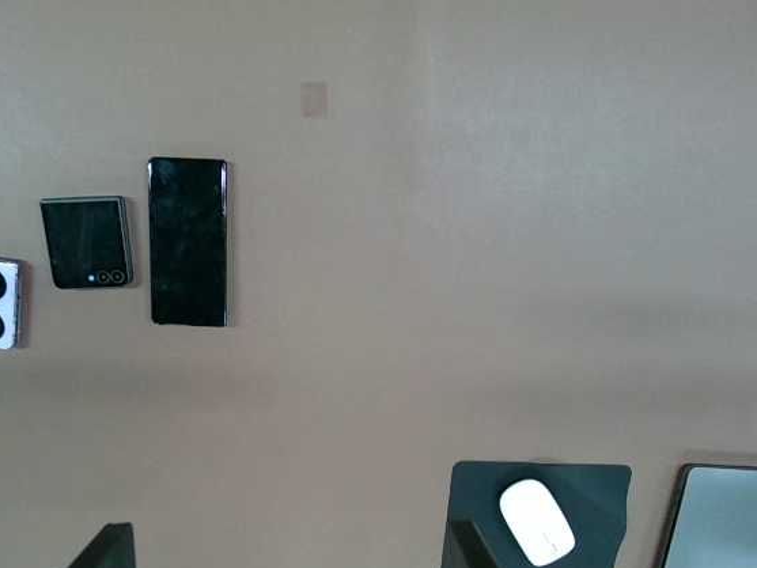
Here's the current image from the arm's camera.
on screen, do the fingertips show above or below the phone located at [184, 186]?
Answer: below
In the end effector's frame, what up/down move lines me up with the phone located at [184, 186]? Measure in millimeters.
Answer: up 167 millimetres
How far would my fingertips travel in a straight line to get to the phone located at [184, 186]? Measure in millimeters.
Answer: 395 millimetres
